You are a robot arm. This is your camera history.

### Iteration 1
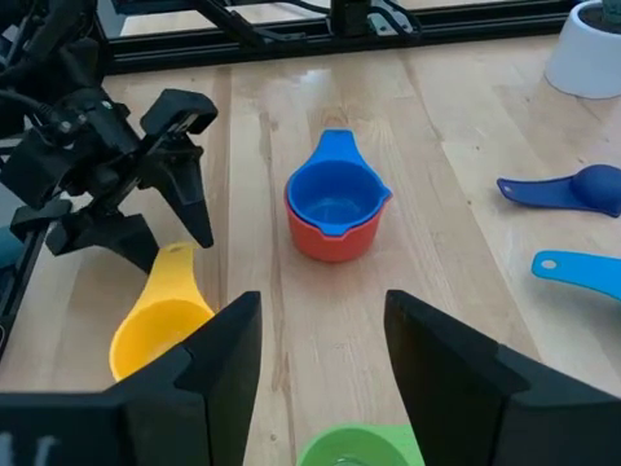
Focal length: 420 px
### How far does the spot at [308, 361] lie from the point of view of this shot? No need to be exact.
It's 32 cm away.

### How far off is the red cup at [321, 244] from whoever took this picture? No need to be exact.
That's 35 cm.

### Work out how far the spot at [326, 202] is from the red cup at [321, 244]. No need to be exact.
Close to 6 cm.


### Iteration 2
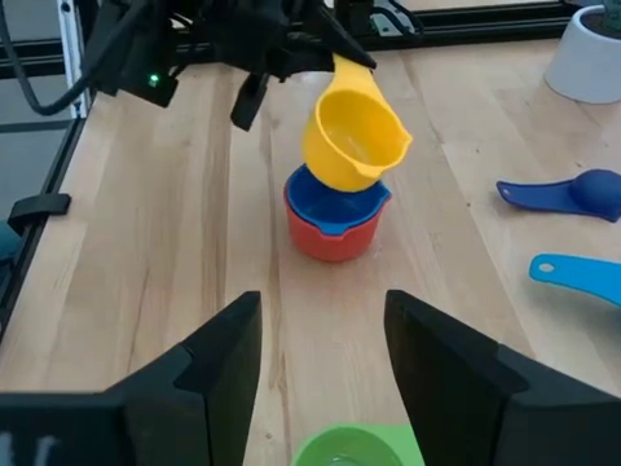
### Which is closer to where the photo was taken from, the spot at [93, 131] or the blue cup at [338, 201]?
The blue cup at [338, 201] is closest.

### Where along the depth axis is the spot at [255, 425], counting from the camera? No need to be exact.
Close to 29 cm.

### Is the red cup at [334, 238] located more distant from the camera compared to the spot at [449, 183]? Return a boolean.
False


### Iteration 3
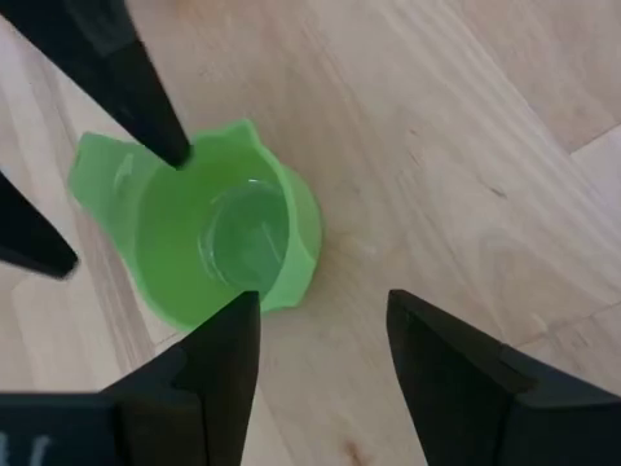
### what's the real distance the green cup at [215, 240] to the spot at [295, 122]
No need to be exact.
roughly 6 cm

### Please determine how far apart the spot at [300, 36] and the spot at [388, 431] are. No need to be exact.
Looks like 16 cm.


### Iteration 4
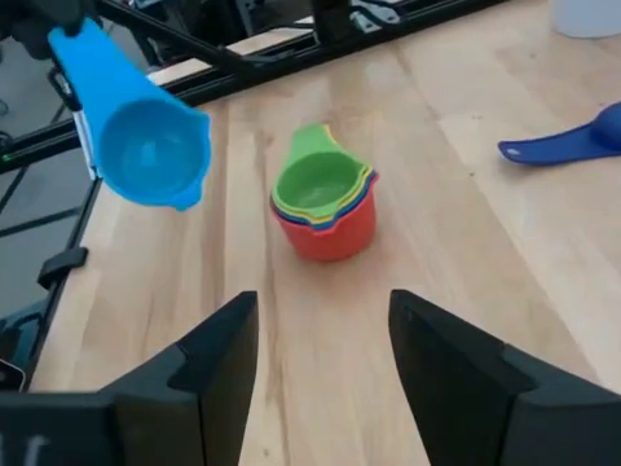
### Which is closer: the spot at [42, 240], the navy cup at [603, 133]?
Pretty sure it's the navy cup at [603, 133].

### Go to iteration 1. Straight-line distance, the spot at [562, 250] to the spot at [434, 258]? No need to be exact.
approx 11 cm

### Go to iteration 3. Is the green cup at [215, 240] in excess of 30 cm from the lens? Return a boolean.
False

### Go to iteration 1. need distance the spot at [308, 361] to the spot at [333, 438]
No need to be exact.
I get 7 cm.

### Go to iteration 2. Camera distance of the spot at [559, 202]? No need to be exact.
Roughly 41 cm from the viewpoint.

